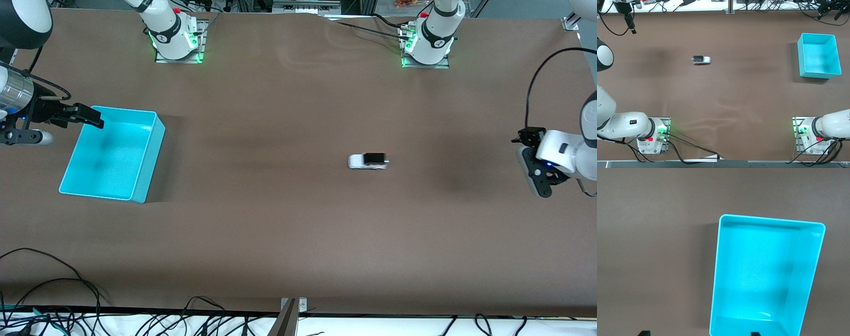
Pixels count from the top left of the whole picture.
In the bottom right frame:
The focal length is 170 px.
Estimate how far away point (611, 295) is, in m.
0.486
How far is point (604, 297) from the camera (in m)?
0.488
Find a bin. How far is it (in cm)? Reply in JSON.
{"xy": [756, 268], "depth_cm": 45.5}
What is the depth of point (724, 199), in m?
0.403
